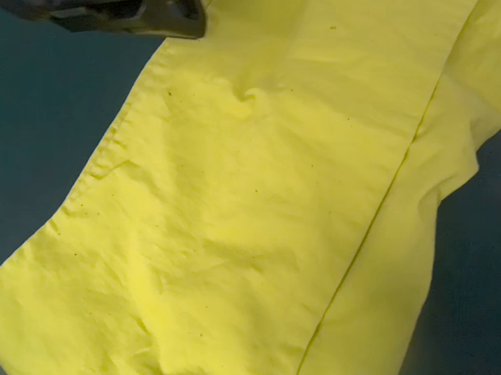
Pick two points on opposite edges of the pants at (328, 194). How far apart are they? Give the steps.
True size ≈ 23.2 cm
Endpoints: (146, 65), (432, 267)
Apparent size = √((432 − 146)² + (267 − 65)²) = 350 px
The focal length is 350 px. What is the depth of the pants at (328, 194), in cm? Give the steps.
Depth = focal length × true size ÷ apparent size = 350 × 23.2 ÷ 350 = 23.2 cm
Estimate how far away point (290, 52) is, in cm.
24.2
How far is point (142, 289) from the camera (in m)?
0.227
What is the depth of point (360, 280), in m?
0.205
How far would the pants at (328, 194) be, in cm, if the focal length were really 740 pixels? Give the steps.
Depth = focal length × true size ÷ apparent size = 740 × 23.2 ÷ 350 = 49.1 cm
